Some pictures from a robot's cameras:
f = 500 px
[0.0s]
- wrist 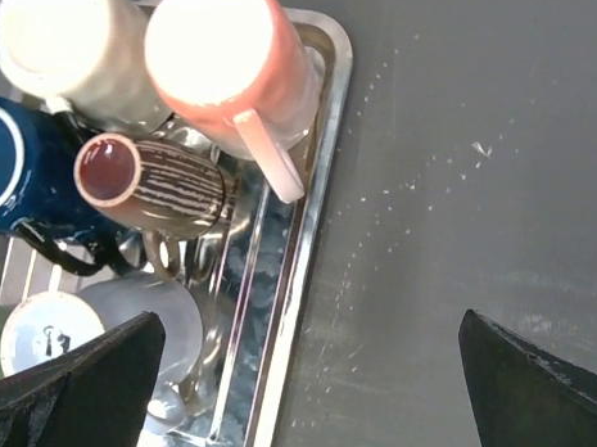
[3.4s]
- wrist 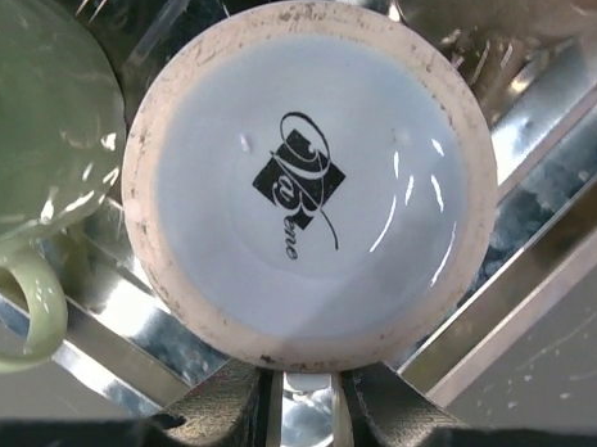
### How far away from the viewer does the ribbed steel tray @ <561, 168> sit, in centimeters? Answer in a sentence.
The ribbed steel tray @ <561, 168> has a depth from the camera of 18.1 centimetres.

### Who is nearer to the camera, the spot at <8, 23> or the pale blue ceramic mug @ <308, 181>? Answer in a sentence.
Between the pale blue ceramic mug @ <308, 181> and the spot at <8, 23>, the nearer to the camera turns out to be the pale blue ceramic mug @ <308, 181>.

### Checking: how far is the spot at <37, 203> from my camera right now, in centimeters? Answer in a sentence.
The camera is separated from the spot at <37, 203> by 13.9 centimetres.

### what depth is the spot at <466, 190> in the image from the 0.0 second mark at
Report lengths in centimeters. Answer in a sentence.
The camera sees the spot at <466, 190> in the image from the 0.0 second mark at a depth of 32.0 centimetres.

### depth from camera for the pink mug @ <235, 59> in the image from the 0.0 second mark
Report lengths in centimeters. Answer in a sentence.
The pink mug @ <235, 59> in the image from the 0.0 second mark appears at a camera distance of 26.9 centimetres.

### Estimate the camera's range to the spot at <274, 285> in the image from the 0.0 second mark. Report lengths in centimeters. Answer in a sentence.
The scene depth at the spot at <274, 285> in the image from the 0.0 second mark is 34.3 centimetres.

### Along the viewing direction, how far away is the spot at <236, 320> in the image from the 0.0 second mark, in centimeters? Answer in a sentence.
The range from the camera to the spot at <236, 320> in the image from the 0.0 second mark is 34.8 centimetres.

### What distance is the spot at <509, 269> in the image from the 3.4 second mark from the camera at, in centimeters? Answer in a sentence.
Looking through the camera, the spot at <509, 269> in the image from the 3.4 second mark is about 18.9 centimetres away.

